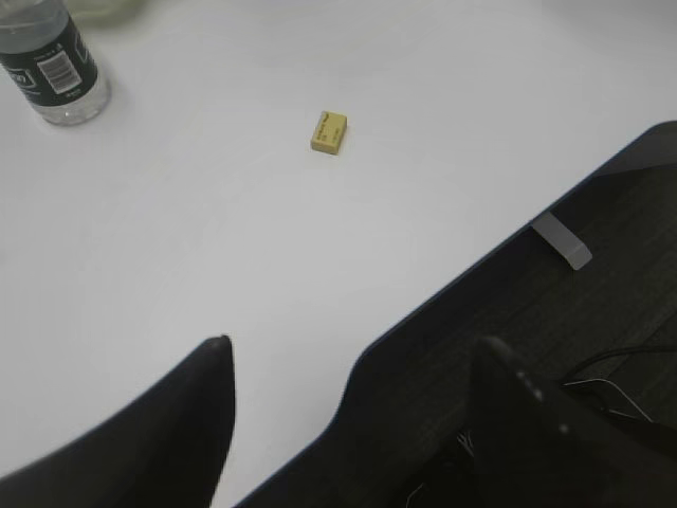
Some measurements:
1. If the bottle at (46,57) were shoved sideways into the small yellow rectangular eraser at (332,124), which side of the bottle at (46,57) would take the hit, left or right, as the camera sees it?
right
2. If the box drawn around the small yellow rectangular eraser at (332,124) is expanded until it covers the bottle at (46,57) too, which vertical edge of the box stays where it was, the left or right one?
right
